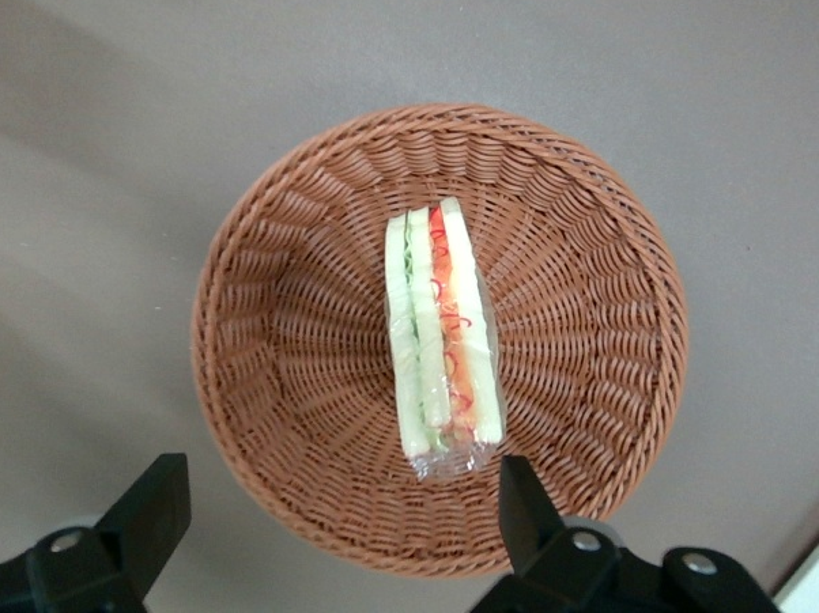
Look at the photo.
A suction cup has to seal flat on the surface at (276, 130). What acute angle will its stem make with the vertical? 0 degrees
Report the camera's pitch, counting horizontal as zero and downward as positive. 79 degrees
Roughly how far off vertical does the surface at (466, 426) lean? 70 degrees
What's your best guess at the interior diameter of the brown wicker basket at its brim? 272 millimetres
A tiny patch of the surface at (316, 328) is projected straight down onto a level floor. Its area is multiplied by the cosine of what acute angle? 5 degrees
